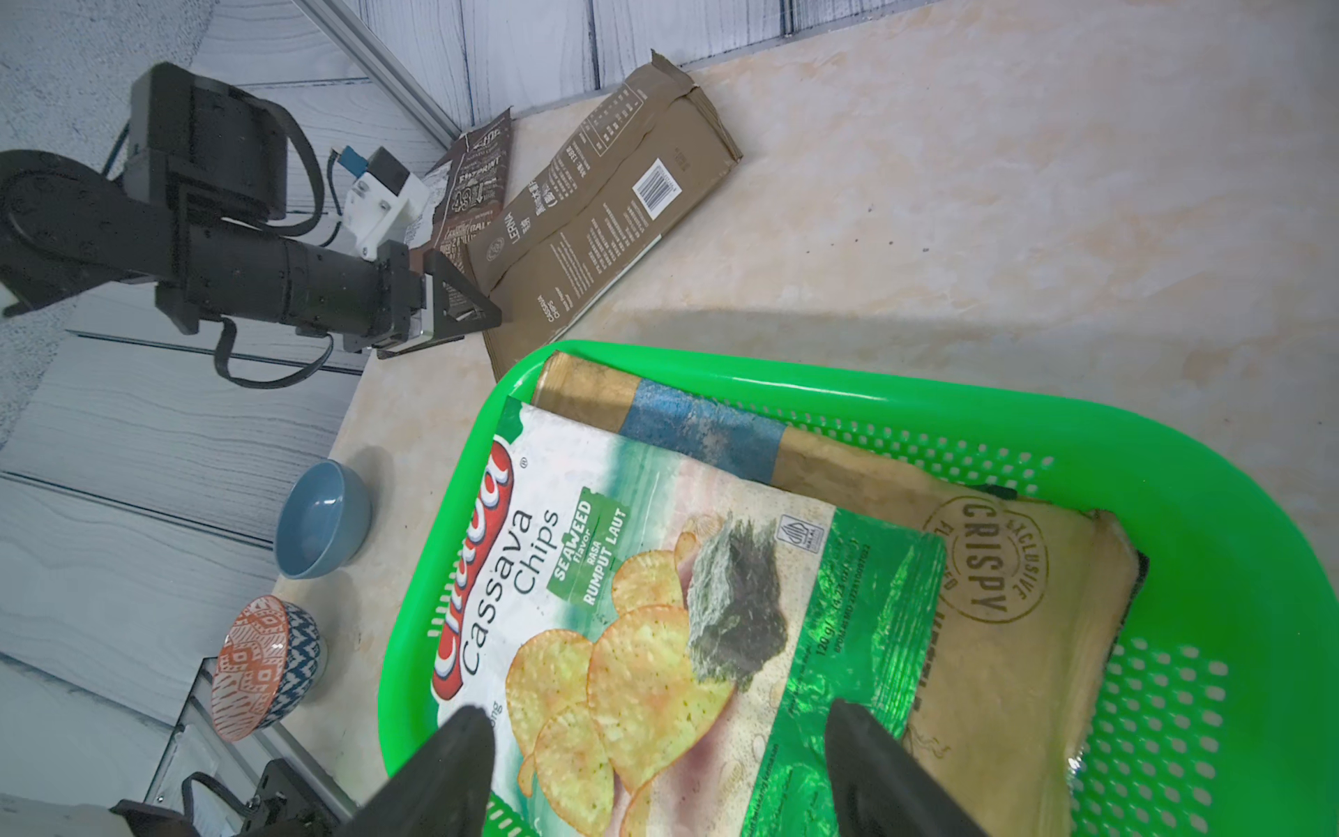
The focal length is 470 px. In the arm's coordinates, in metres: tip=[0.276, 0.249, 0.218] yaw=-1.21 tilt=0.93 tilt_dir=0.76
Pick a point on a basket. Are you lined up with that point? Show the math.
Basket: pixel (1196, 522)
Going straight down, the gripper lands at: (787, 679)
Offset right in the image ≈ 0.134 m
Offset up in the image ≈ 0.048 m
Image right, in the arm's axes = (cos(yaw), sin(yaw)) = (cos(-1.21), sin(-1.21)) = (0.353, -0.936)
Image up, in the arm's axes = (-sin(yaw), cos(yaw)) = (0.936, 0.353)
Move = offset right * image right + offset up * image up = 0.134 * (0.353, -0.936) + 0.048 * (0.936, 0.353) = (0.092, -0.108) m
Goal = tip + move = (0.276, 0.249) + (0.092, -0.108) = (0.368, 0.141) m
Distance to move = sqrt(0.092^2 + (-0.108)^2) = 0.142 m
Lined up (within 0.02 m)? 0.142 >= 0.02, so no
